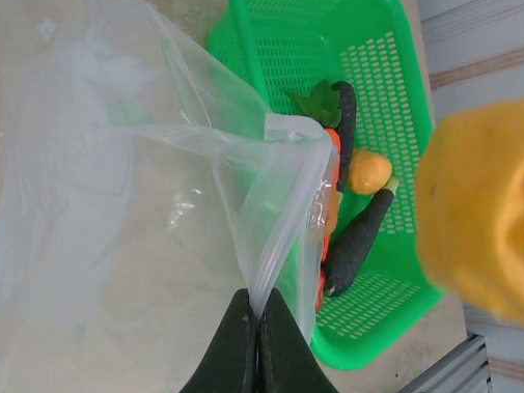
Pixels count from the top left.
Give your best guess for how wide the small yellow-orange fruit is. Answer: approx. 50 mm
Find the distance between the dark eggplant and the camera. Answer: approx. 459 mm
